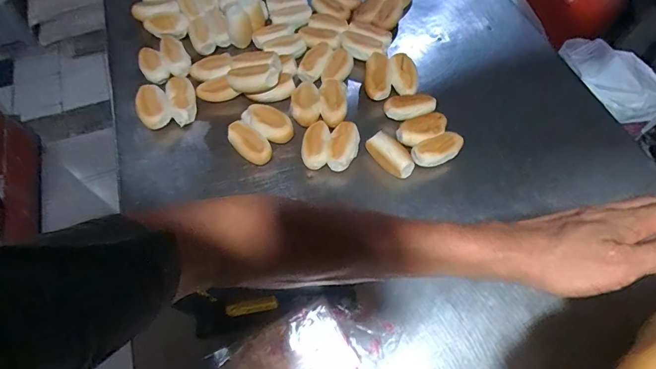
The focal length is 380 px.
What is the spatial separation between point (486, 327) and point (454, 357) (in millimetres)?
61

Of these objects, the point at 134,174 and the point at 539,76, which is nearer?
the point at 134,174

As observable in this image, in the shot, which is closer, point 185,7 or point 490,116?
point 490,116

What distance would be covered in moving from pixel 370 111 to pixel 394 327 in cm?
38.3

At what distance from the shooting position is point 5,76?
5.705 feet

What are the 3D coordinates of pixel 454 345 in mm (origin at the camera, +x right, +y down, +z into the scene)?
(165, 211, 503)

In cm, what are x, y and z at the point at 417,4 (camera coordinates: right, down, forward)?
(19.9, -40.0, 85.5)

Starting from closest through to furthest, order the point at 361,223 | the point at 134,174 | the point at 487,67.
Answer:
1. the point at 361,223
2. the point at 134,174
3. the point at 487,67

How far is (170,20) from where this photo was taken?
29.79 inches

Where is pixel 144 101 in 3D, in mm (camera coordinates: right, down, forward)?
(-316, -143, 661)

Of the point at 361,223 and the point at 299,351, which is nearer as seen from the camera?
the point at 361,223

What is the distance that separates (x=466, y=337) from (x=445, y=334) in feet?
0.089

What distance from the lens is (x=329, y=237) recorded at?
0.284 metres

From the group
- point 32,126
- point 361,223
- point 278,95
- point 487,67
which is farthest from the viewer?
point 32,126

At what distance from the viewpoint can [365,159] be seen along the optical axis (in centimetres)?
62.0

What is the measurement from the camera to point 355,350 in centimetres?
49.5

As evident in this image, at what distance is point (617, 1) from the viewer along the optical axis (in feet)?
3.926

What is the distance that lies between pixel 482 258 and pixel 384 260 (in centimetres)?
6.9

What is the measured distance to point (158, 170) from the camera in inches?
24.89

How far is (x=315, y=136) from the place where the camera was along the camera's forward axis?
2.025ft

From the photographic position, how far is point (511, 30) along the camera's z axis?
827 millimetres

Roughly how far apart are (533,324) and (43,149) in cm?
192.3

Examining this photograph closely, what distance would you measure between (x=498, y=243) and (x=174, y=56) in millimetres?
657
